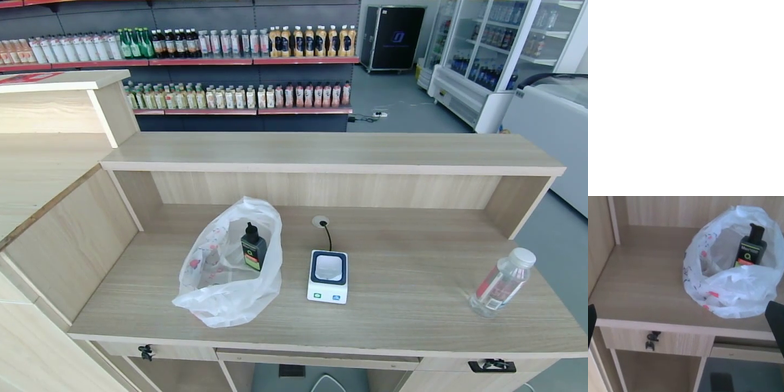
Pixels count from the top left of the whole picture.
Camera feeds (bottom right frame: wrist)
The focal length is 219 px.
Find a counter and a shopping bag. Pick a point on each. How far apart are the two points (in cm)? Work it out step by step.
Counter: pixel (646, 295), depth ≈ 55.4 cm
Shopping bag: pixel (733, 269), depth ≈ 40.6 cm
Gap in the image plane ≈ 17.3 cm
Depth gap = 55.4 - 40.6 = 14.8 cm
Straight-line distance = sqrt(gap in the image plane^2 + depth gap^2) = sqrt(17.3^2 + 14.8^2) = 22.8 cm
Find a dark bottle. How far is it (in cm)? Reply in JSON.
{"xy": [749, 248], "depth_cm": 54.8}
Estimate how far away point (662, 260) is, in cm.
64.9
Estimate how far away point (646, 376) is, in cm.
100.9
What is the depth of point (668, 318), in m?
0.507
